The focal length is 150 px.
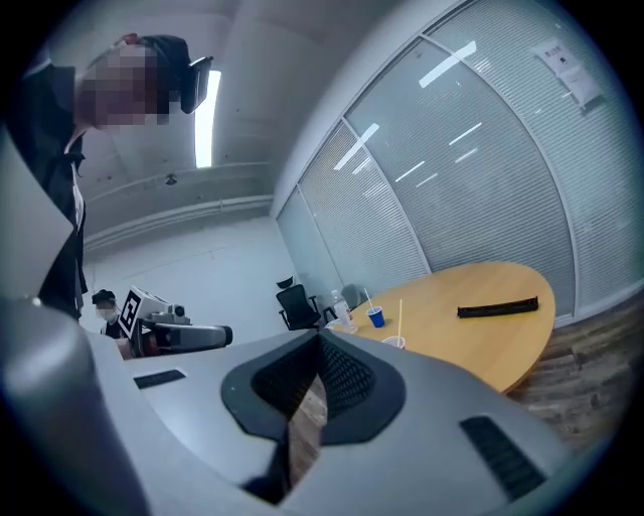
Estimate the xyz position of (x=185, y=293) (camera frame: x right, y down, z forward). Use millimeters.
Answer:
(-2360, 671, 2072)

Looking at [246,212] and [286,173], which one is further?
[246,212]

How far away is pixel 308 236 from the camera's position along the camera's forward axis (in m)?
2.314

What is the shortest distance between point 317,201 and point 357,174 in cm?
70.0

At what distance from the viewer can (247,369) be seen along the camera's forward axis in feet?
0.199

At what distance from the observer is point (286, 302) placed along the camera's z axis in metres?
2.636

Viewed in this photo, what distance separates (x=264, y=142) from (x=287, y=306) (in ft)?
10.176

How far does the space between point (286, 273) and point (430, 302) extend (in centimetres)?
265.7

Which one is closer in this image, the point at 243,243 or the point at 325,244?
the point at 325,244

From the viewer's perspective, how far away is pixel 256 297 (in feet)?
8.555

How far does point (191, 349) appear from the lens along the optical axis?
134mm

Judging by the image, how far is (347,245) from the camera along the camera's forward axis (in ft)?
5.770

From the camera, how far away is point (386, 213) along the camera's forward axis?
4.190 feet

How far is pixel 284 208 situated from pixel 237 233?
3.503ft

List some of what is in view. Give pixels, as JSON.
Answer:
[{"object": "cup", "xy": [391, 343]}]

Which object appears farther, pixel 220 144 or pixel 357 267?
pixel 220 144

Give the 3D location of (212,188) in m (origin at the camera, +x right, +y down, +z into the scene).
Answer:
(-2.143, -1.295, 2.476)

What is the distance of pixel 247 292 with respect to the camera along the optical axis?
8.398ft
